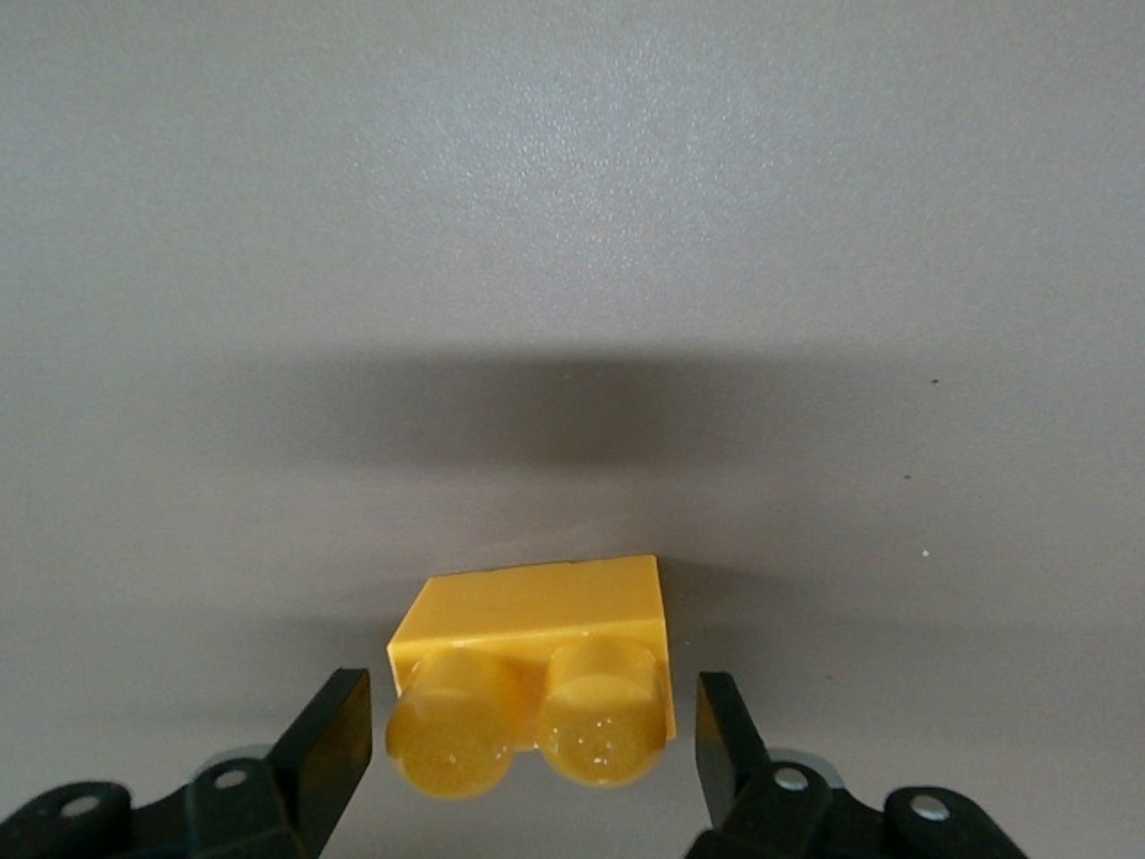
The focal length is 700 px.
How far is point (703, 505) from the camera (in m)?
0.181
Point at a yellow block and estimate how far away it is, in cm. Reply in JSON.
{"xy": [542, 657], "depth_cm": 15.3}
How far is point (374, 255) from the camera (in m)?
0.169
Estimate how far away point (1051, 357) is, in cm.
17.1
